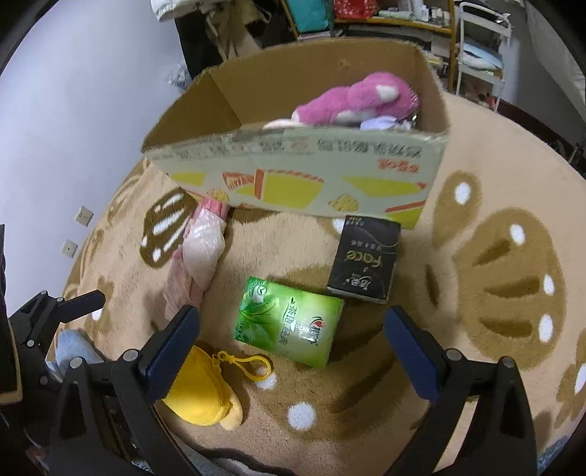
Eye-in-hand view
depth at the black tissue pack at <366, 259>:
6.3 in
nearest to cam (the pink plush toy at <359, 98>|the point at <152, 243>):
The pink plush toy at <359, 98>
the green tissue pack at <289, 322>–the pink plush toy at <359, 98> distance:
7.3 in
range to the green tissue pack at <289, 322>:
6.0 in
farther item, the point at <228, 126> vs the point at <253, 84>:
The point at <228, 126>
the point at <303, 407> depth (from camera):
5.9 in
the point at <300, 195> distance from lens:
7.0 in
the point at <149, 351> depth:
2.7 in
